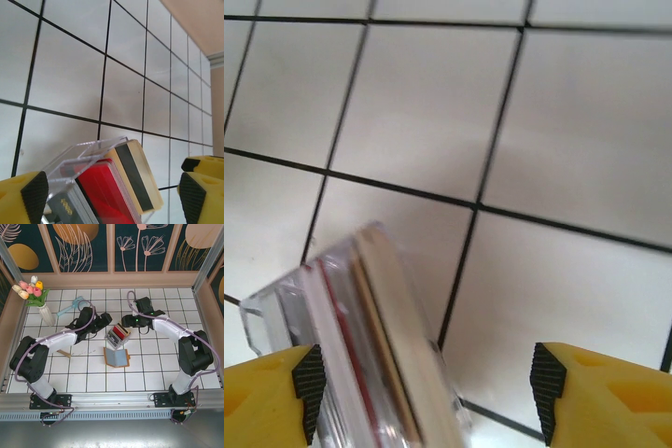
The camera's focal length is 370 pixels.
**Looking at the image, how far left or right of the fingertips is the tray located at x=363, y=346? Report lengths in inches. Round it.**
Left 1 inch.

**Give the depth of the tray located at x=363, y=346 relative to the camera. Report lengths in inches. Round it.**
5 inches.

